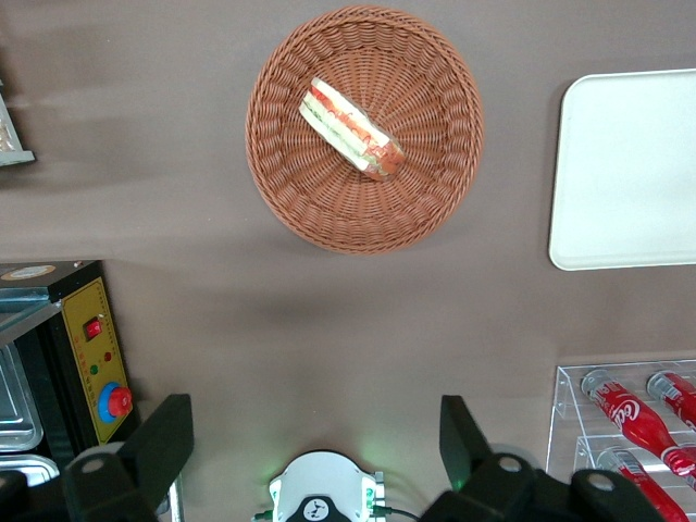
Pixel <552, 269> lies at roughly 63.3 cm from the camera.
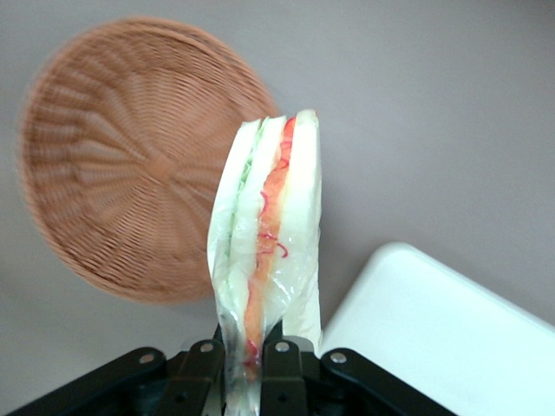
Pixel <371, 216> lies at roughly 38.8 cm from the camera.
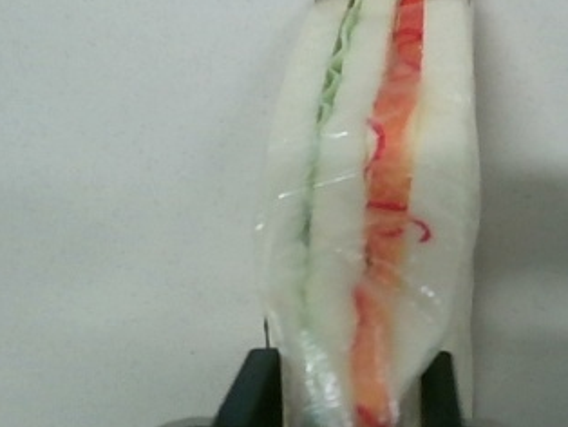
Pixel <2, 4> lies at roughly 23.9 cm from the camera.
